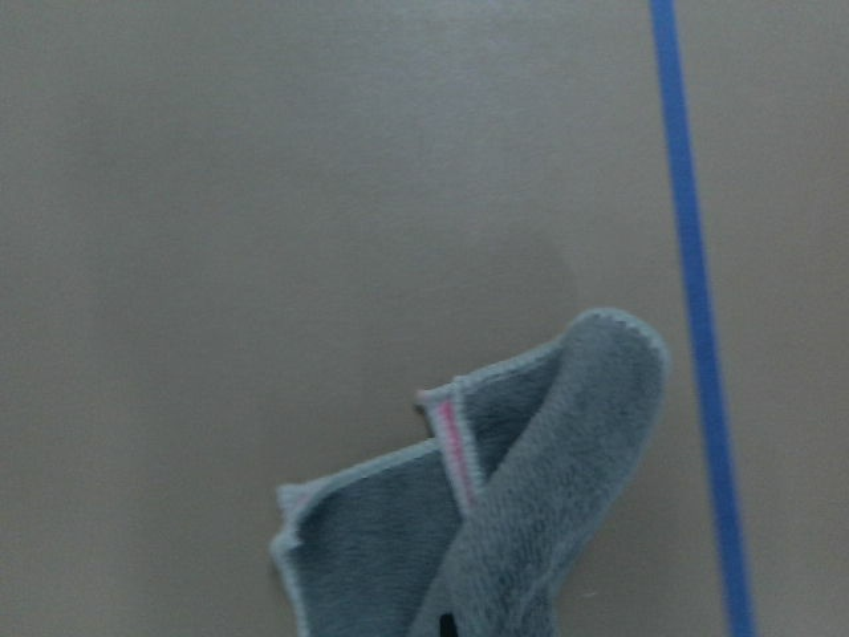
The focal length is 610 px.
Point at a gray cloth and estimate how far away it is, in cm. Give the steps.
Pixel: (458, 531)
Edges: (296, 607), (646, 436)
Apparent span = sqrt((646 - 296)^2 + (607 - 436)^2) = 390 px
Real span ≈ 13.3 cm
Depth = focal length * real span / apparent span = 610 * 13.3 / 390 = 20.8 cm
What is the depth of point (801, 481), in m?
0.23
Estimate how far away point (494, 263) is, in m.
0.23
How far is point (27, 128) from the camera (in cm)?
21.8
